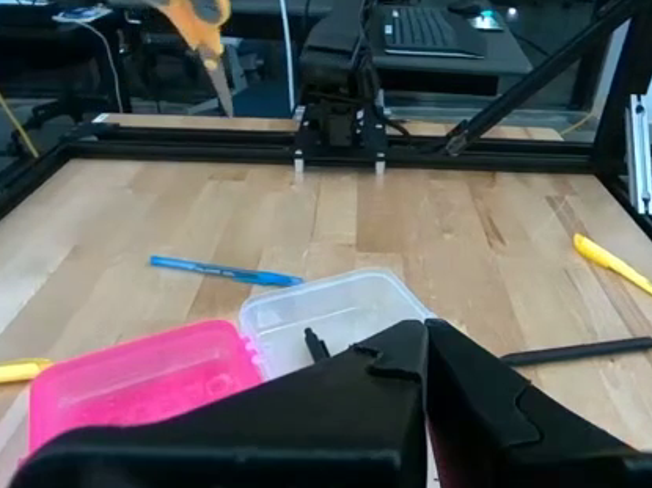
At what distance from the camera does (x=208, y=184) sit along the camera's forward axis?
0.644 metres

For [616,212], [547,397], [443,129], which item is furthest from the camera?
[443,129]

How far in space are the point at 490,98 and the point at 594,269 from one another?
543 millimetres

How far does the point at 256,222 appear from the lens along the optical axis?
22.28 inches

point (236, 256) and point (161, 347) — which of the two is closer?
point (161, 347)

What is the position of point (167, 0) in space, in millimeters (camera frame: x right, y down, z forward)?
(-103, -159, 342)

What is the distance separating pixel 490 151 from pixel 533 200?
124 mm

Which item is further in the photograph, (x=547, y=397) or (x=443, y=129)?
(x=443, y=129)

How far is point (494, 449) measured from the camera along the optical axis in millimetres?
60

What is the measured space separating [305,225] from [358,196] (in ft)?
0.302

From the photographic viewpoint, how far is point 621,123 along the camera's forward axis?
62.9 centimetres

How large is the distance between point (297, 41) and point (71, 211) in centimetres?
53.6

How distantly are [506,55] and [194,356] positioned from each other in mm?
855

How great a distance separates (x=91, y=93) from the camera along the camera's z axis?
327.3 cm

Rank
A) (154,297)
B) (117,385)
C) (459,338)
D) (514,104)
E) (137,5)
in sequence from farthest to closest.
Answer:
(137,5) → (514,104) → (154,297) → (117,385) → (459,338)

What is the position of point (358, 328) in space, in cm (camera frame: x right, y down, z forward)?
(2.7, 6.9, 41.1)

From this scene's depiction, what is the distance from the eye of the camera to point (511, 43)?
1.033 metres

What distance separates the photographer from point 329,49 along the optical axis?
1.991ft

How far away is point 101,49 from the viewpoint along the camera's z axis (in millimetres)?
1931

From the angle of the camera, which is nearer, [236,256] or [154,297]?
[154,297]

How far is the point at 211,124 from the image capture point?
2.577 ft

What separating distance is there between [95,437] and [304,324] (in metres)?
0.381

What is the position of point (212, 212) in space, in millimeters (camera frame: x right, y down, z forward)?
(-126, -35, 583)
